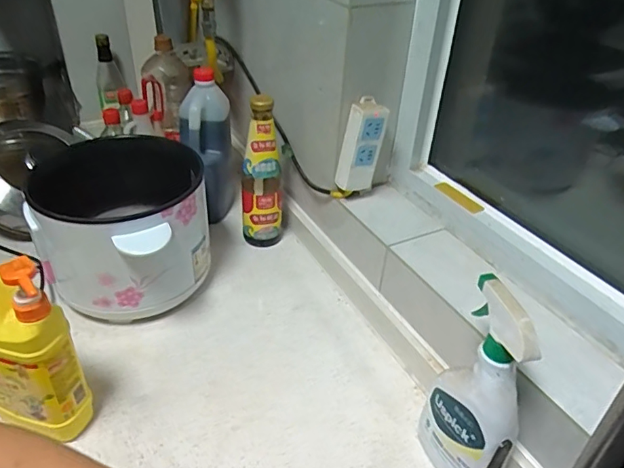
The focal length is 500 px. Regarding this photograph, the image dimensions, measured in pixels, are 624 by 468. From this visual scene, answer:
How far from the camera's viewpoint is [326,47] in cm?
124.7

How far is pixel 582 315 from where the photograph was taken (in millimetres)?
602

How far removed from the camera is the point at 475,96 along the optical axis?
82.4 centimetres

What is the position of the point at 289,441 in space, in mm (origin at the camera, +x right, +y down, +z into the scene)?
(-28, 249, 605)

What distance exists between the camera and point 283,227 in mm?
939

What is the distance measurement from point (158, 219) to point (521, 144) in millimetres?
740

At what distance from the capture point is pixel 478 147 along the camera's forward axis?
0.89 m

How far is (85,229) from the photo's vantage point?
0.64m

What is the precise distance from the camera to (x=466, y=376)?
1.738ft

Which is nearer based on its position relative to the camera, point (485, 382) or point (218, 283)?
point (485, 382)

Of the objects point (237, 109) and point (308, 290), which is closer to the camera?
point (308, 290)

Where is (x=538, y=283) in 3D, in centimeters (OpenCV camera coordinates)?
(28.1, 6.1, 64.2)

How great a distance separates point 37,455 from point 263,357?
40.2 cm

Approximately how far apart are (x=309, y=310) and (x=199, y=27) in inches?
33.58

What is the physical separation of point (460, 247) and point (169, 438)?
0.45 meters

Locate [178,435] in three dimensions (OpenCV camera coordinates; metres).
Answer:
(-0.162, 0.243, 0.601)

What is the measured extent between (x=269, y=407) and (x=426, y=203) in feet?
1.27

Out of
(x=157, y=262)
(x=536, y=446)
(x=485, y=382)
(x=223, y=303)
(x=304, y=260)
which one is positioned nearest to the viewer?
(x=485, y=382)

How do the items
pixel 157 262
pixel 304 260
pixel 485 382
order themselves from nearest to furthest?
pixel 485 382
pixel 157 262
pixel 304 260

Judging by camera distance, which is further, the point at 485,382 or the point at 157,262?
the point at 157,262

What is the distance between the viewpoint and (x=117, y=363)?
692 millimetres

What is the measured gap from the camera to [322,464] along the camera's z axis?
58.6 centimetres

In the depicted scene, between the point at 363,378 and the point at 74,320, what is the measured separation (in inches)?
17.27
